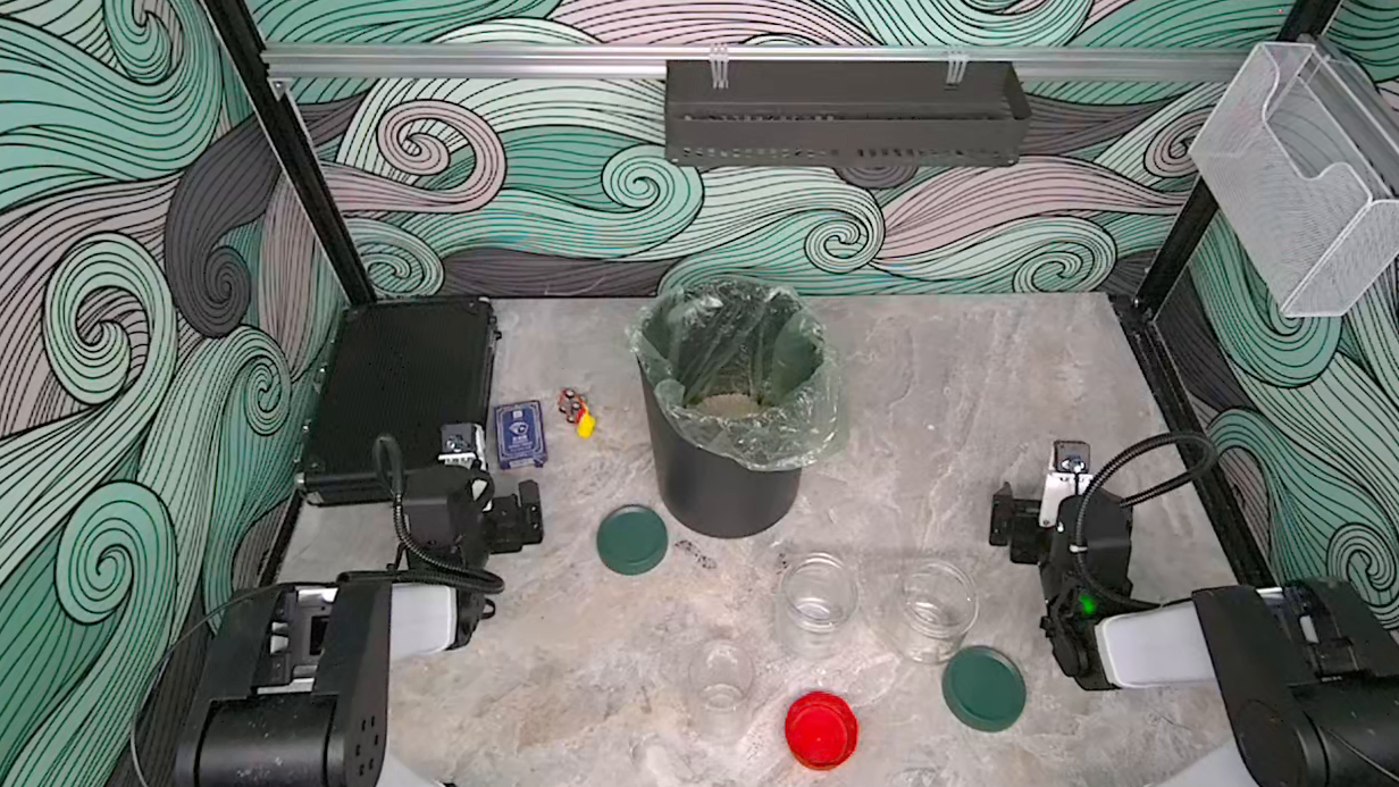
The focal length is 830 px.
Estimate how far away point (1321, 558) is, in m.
0.93
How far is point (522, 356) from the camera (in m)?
1.17
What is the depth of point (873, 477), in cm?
103.8
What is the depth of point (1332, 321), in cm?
91.7
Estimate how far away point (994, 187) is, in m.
1.14
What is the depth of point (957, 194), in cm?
114.7
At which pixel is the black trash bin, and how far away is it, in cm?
(706, 490), 96.0 cm
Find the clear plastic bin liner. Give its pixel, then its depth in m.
(744, 373), 1.009 m
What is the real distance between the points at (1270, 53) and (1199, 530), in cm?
54.2
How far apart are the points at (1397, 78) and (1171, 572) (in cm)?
56.8
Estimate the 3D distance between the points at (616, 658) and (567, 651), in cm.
5.6
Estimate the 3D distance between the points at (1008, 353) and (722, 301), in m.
0.49
